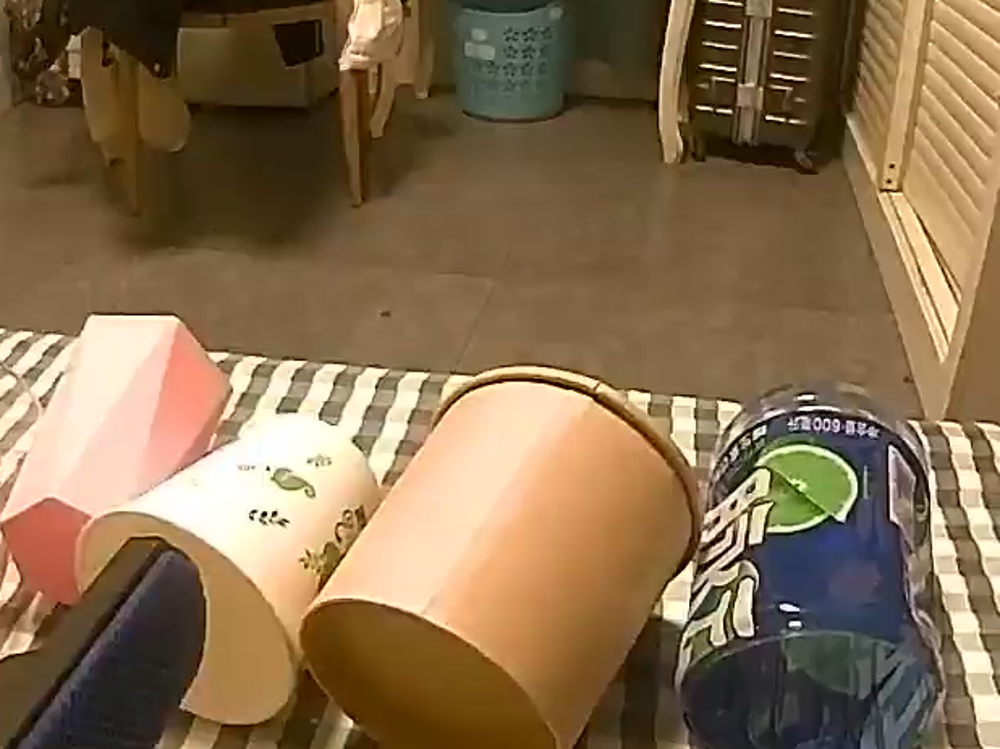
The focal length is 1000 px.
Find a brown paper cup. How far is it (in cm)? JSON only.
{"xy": [504, 576], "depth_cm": 21.9}
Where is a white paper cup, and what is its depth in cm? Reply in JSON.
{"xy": [269, 510], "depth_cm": 25.0}
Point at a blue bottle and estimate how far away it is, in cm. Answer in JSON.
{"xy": [808, 649], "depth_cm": 22.0}
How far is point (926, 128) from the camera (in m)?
1.696
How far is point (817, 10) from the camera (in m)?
2.089
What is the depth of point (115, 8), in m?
1.429
